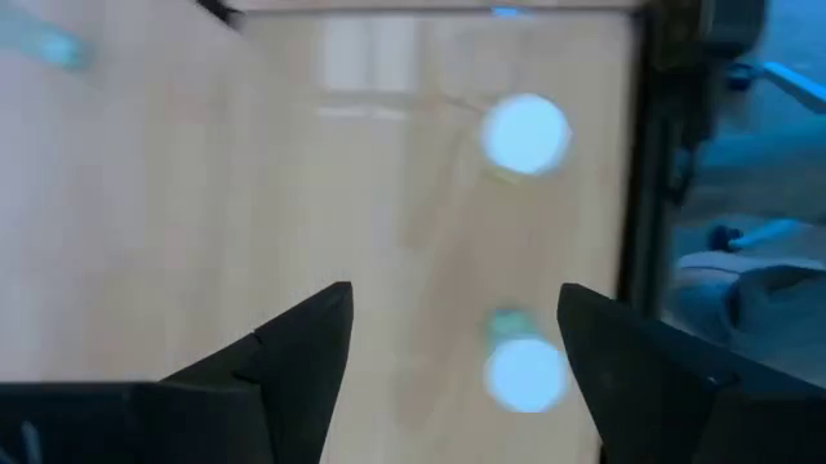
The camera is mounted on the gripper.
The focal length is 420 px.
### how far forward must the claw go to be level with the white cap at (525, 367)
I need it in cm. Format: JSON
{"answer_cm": 2.3}

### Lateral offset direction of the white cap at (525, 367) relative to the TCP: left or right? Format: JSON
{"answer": "right"}

